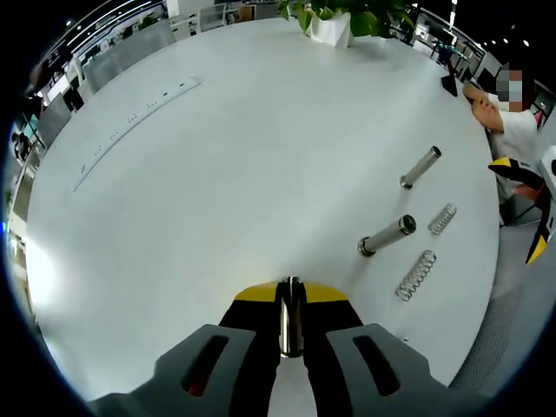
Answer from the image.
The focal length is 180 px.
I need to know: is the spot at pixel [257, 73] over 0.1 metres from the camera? yep
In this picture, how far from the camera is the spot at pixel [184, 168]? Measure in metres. approx. 0.167 metres
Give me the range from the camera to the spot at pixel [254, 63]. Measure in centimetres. approx. 27.9 centimetres
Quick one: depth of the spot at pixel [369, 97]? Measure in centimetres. approx. 24.3 centimetres
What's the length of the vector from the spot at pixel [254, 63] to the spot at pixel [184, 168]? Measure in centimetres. approx. 26.4 centimetres
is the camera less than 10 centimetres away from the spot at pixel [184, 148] nope
